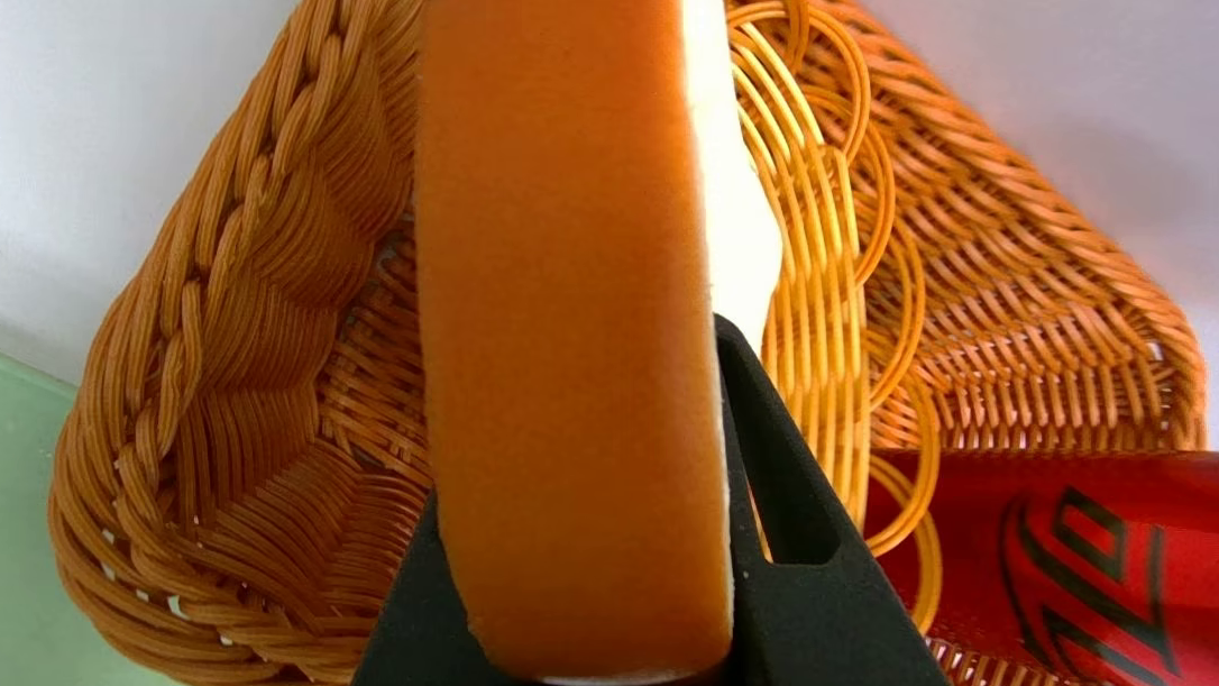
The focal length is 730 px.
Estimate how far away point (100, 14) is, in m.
0.191
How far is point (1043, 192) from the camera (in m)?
0.210
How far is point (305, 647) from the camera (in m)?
0.121
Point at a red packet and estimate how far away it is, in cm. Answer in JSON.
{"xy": [1066, 574], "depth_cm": 16.1}
